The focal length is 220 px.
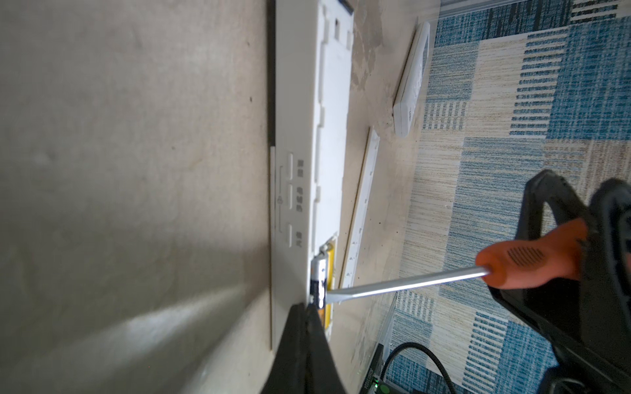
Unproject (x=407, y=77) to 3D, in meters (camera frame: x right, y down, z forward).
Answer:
(0.132, -0.133, 0.278)

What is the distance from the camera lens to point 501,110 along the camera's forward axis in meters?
0.517

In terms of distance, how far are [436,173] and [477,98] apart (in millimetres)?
188

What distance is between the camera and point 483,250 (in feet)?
0.397

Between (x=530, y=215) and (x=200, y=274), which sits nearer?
(x=200, y=274)

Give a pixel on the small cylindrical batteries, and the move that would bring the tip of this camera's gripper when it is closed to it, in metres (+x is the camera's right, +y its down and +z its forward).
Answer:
(321, 276), offset (0.009, -0.016, 0.002)

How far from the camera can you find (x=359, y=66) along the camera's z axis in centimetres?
16.3

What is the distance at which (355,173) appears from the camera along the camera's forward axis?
7.42 inches

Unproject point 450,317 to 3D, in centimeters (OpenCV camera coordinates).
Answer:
(39.7, 31.9, 58.9)

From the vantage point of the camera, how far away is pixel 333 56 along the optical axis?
3.24 inches

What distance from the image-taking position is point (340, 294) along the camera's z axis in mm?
107

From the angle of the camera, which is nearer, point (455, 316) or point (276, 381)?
point (276, 381)

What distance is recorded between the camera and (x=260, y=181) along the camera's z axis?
91 mm

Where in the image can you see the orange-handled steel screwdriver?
(426, 279)

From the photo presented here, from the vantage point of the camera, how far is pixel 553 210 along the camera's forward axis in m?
0.134

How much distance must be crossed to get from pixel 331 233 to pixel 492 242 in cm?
63.0

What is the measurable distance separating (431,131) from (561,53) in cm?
26.5

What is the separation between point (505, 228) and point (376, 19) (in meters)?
0.583
